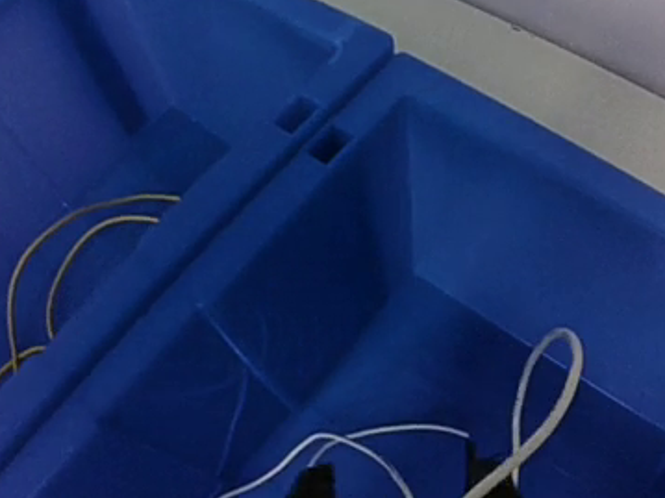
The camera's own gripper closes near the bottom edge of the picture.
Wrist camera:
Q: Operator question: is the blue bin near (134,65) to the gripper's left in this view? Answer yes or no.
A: yes
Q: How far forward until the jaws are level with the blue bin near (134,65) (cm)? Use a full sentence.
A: Only counting the approach direction, the blue bin near (134,65) is forward of the fingertip plane by 20.8 cm.
